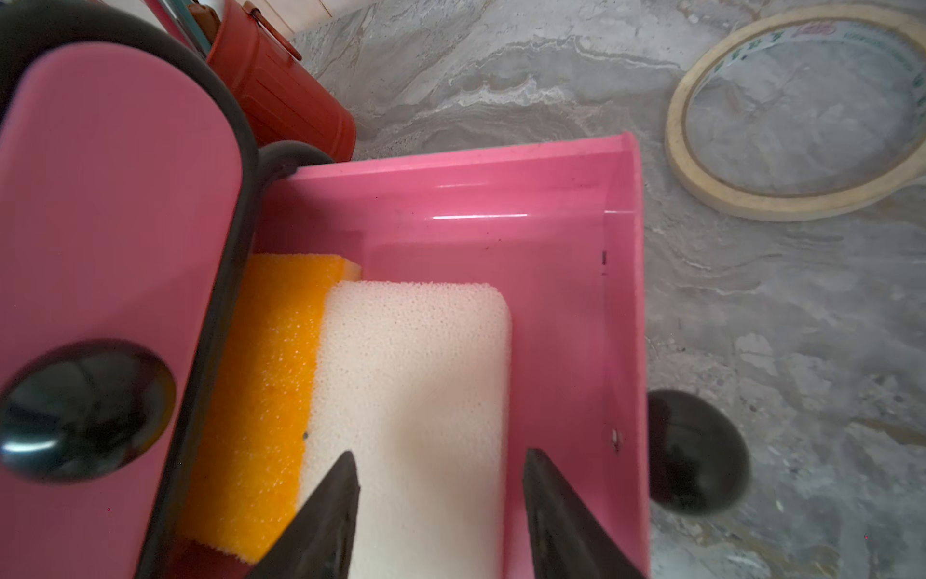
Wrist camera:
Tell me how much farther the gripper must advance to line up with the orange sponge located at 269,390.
38 millimetres.
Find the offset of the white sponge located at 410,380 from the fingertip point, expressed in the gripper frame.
12 millimetres to the left, 13 millimetres up and 21 millimetres forward.
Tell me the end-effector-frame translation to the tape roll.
162 millimetres to the right, 89 millimetres up and 103 millimetres forward.
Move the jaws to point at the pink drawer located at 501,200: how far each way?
21 millimetres to the right and 59 millimetres up.
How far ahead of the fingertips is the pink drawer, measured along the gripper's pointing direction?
67 millimetres.
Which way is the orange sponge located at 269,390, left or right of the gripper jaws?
Left.
